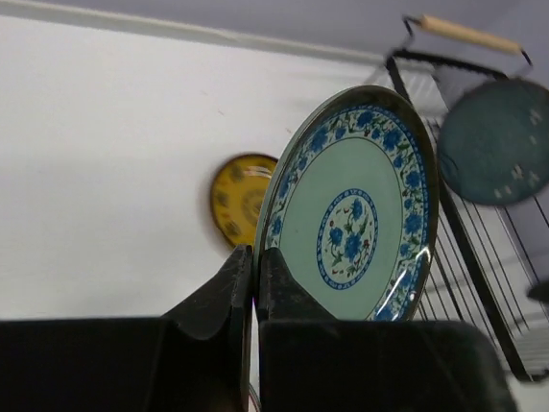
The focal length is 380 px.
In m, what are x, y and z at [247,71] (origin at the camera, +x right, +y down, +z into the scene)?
(-0.042, -0.203, 0.570)

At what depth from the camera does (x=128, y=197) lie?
406 mm

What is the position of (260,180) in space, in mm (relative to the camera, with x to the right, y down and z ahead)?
(-18, -34, 496)

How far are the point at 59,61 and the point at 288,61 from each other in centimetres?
34.1

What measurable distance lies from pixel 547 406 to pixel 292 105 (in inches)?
25.16

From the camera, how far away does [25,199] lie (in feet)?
1.172

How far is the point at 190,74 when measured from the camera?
51.5 centimetres

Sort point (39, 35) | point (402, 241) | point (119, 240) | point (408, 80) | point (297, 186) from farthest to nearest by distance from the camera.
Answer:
point (408, 80)
point (39, 35)
point (119, 240)
point (402, 241)
point (297, 186)

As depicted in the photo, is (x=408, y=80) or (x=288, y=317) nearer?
(x=288, y=317)

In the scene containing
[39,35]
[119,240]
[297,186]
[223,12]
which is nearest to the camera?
[297,186]

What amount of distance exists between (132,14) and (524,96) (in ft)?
1.998

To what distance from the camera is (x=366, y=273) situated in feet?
0.676

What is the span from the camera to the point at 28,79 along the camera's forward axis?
405 millimetres

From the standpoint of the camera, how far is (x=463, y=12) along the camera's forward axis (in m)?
0.710

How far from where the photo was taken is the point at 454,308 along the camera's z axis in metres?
0.583

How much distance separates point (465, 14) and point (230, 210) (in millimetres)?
624

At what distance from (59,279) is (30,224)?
0.060 metres

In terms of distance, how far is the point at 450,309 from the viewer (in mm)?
577

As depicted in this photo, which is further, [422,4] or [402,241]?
[422,4]

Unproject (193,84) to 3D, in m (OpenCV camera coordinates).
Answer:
(-0.110, -0.166, 0.511)

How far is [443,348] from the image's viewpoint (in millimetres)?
32

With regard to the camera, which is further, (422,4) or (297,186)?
(422,4)

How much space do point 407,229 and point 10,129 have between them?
389mm
